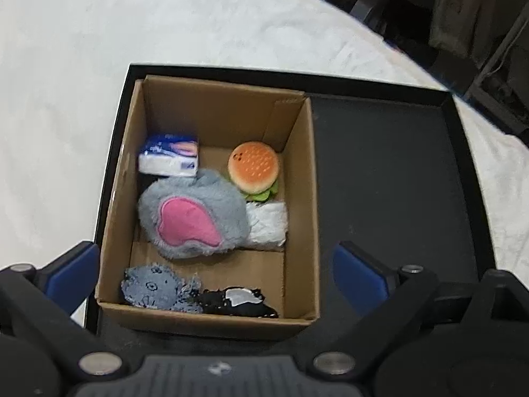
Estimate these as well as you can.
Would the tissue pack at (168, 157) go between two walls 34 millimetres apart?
No.
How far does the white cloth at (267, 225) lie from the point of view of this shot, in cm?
Roughly 35.2 centimetres.
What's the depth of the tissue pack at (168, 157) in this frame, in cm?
Roughly 34.6 centimetres.
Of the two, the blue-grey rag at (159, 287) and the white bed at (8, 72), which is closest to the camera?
The blue-grey rag.
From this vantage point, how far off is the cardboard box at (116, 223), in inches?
Roughly 11.4 inches.
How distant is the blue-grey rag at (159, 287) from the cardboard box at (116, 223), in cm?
Roughly 6.6 centimetres.
